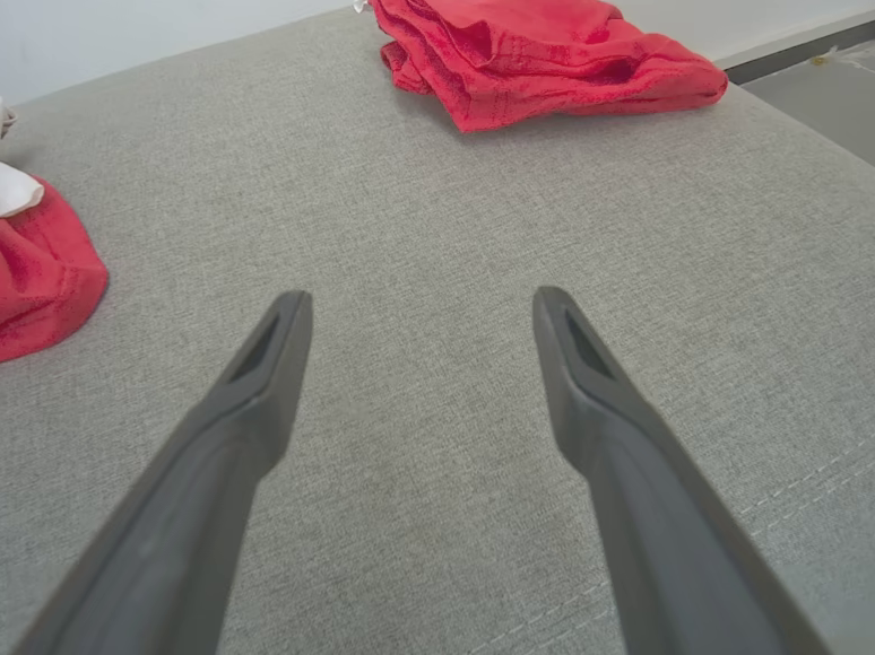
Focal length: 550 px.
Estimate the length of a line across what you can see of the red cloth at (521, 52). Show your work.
Real size ~ 16.4 cm
Edges: (382, 55), (689, 50)
Size in pixels = sqrt((689 - 382)**2 + (55 - 50)**2) = 307 px
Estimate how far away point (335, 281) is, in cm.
23.0
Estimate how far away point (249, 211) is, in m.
0.26
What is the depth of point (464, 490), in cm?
17.9
